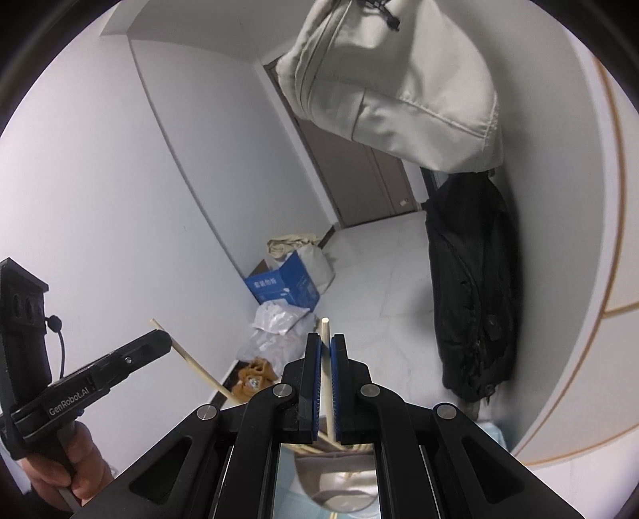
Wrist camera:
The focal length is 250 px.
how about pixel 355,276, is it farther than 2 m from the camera No.
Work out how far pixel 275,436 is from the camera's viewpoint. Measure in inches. 2.4 in.
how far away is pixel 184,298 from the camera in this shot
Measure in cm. 106.7 cm.
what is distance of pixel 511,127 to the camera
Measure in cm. 16.2 cm.
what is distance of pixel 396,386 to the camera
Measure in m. 0.854 m.
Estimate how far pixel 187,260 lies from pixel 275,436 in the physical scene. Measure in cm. 126.1 cm.
